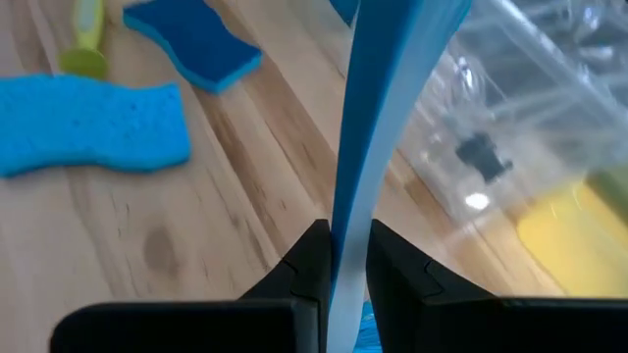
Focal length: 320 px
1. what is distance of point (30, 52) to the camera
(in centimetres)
23.0
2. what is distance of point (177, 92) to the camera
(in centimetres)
23.7
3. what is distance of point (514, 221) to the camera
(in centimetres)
31.7
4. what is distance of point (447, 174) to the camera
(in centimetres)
27.3
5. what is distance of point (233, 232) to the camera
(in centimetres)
21.7
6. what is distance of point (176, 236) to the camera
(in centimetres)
20.3
